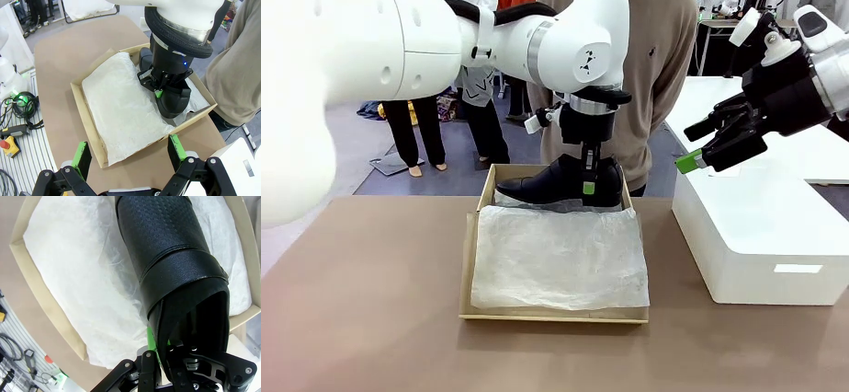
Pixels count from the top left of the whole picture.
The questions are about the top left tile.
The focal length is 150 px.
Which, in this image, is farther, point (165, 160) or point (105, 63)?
point (105, 63)

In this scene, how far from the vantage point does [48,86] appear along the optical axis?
56.3cm

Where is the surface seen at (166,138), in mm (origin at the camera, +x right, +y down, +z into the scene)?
(123, 129, 486)

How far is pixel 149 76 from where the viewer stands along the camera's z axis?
0.954 ft

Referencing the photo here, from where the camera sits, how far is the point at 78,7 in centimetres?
206.9

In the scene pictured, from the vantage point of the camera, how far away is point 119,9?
8.265ft

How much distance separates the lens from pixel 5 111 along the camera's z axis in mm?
569

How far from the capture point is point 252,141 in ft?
3.999

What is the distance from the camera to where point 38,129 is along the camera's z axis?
1.997 ft

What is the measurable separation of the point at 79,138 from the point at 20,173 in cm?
40.3

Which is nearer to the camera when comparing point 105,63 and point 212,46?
point 105,63

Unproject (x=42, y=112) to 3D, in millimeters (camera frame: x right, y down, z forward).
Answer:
(-346, 43, 507)

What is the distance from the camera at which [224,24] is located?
8.198 feet

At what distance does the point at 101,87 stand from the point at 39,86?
1.004 feet

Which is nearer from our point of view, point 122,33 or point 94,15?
point 122,33

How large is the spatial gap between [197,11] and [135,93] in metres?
0.315

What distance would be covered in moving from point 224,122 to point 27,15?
358.4 centimetres
